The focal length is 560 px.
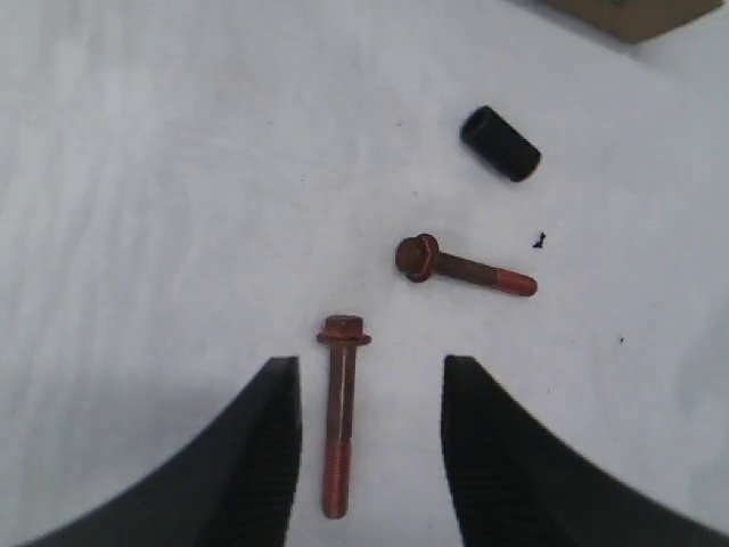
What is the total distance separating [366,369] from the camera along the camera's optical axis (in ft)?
0.670

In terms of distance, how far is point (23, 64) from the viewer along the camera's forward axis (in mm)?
157

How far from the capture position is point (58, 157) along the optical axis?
0.160 meters

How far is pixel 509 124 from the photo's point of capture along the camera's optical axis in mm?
229

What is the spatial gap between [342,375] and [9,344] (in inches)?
3.83

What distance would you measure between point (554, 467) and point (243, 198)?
0.134 meters

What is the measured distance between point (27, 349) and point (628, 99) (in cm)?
26.4

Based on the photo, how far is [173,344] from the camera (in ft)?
0.570

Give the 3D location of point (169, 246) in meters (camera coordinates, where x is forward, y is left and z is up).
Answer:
(0.173, 0.060, 0.001)

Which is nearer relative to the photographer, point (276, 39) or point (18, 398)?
point (18, 398)

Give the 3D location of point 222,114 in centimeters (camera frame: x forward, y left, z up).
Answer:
(18.1, 4.6, 4.3)

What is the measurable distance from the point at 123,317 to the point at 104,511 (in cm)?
11.0

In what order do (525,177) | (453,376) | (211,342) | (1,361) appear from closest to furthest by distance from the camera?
(453,376)
(1,361)
(211,342)
(525,177)

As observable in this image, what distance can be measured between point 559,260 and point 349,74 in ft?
0.402

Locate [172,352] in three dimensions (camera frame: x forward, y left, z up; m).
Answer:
(0.173, 0.059, -0.032)

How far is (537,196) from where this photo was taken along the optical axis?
242mm

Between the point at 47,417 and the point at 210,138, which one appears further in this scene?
the point at 210,138

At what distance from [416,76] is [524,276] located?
9.2 cm

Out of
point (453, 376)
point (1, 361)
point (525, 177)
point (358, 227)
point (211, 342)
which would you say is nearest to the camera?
point (453, 376)

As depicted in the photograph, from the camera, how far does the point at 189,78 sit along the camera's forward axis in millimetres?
177

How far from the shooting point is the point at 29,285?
0.513 ft

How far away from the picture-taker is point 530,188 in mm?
241

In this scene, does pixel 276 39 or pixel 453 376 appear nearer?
pixel 453 376
